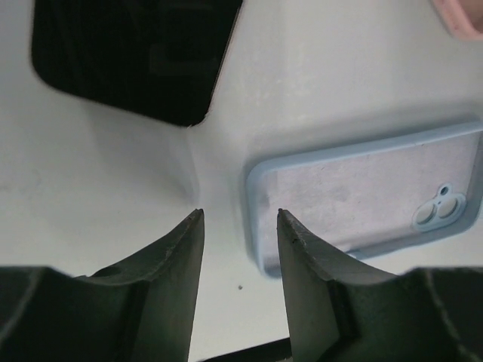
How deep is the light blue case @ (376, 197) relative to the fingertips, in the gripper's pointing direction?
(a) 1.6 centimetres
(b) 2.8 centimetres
b
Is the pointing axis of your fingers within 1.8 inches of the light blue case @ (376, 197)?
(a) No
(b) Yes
a
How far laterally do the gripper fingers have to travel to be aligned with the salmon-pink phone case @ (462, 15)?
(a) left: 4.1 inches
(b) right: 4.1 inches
b
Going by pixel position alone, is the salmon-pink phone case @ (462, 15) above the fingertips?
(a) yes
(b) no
a
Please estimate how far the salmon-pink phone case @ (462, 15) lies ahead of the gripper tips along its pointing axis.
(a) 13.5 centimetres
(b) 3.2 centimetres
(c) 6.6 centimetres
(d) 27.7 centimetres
c
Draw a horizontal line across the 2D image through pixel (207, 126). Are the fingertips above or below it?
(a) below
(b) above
a
